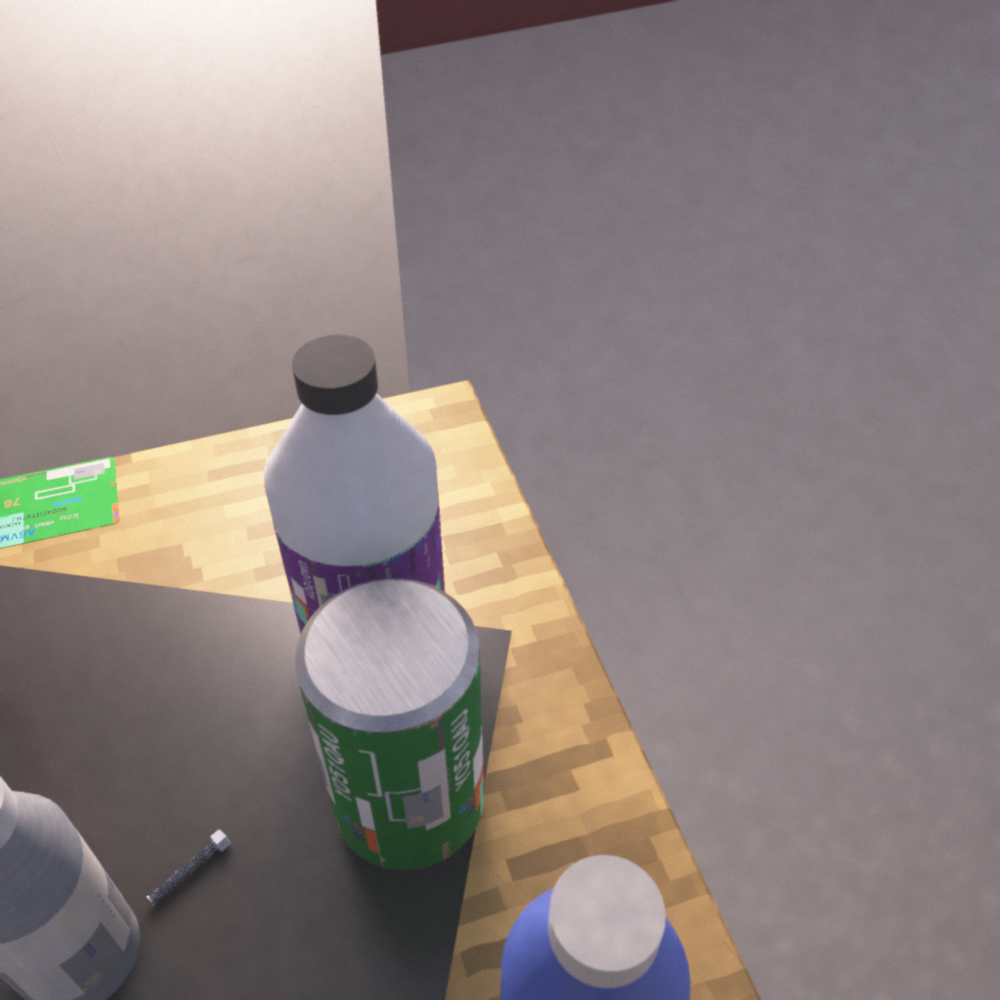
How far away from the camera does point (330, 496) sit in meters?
0.39

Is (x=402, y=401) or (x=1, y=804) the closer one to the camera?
(x=1, y=804)

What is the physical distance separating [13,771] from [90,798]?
0.134 ft

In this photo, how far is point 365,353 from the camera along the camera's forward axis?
0.38 m

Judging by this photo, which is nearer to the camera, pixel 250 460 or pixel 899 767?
pixel 250 460

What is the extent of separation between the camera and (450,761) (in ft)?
1.24

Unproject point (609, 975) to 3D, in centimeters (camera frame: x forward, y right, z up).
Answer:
(26.0, 2.8, -12.0)

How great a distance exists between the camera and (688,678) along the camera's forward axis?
5.186 ft

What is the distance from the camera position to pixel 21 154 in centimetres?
70.1

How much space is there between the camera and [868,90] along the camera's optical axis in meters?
2.89

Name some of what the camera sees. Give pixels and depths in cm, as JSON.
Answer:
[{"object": "bolt", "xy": [191, 865], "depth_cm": 43.0}]

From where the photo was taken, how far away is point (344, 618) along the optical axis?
14.71 inches

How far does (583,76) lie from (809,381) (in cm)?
138.5

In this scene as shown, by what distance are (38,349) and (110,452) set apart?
123mm

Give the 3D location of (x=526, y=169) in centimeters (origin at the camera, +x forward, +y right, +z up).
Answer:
(260.4, 6.7, 83.8)

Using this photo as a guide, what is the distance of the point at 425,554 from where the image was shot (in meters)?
0.42

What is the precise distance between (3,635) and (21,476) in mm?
114

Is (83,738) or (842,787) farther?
(842,787)
